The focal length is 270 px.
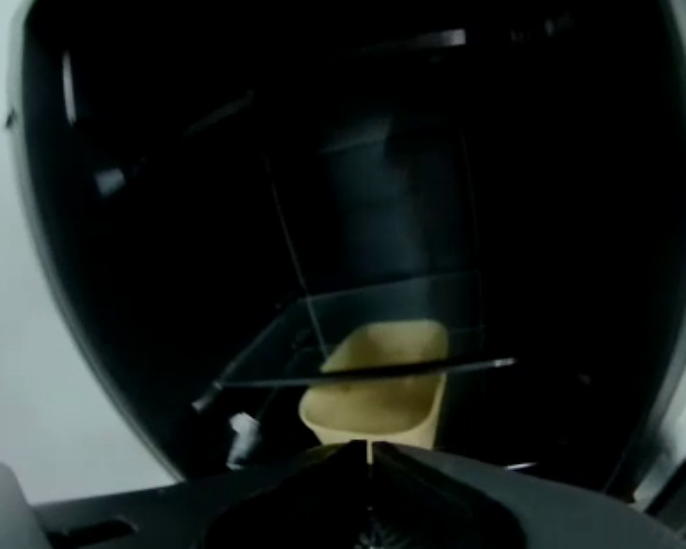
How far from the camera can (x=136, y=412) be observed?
6.43 inches

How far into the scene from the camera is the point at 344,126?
0.366 metres

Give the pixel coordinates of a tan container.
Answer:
(378, 389)

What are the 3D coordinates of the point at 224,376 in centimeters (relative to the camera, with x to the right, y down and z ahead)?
(-12.2, 10.1, 24.8)

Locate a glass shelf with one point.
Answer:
[383, 332]

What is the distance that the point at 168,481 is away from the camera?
168 millimetres

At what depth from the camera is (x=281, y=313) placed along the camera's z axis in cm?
37.3

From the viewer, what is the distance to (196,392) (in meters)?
0.216

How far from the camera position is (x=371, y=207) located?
38.7cm

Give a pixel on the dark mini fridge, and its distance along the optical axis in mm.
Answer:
(330, 133), 372 mm

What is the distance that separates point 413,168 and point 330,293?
8.91 inches

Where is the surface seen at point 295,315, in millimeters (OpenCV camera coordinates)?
(-73, 61, 401)

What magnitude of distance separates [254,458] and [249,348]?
0.398ft

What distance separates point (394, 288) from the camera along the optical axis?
40.4 centimetres

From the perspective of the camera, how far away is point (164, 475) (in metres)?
0.168
